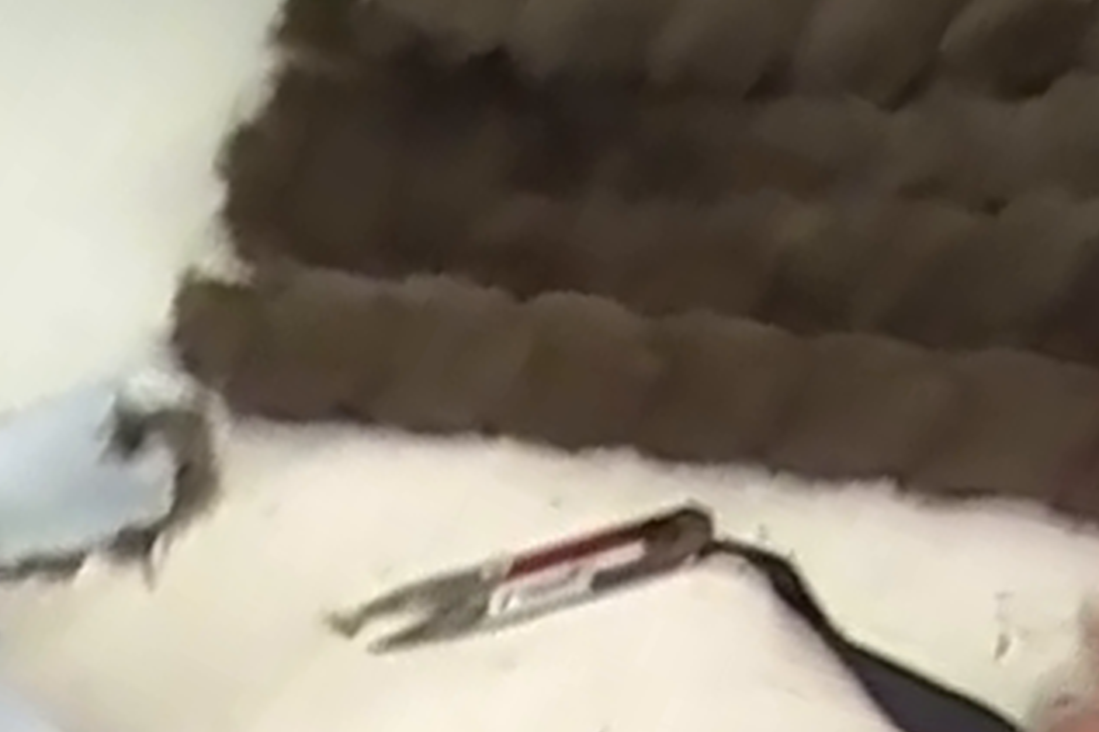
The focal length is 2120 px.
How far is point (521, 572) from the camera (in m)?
0.58
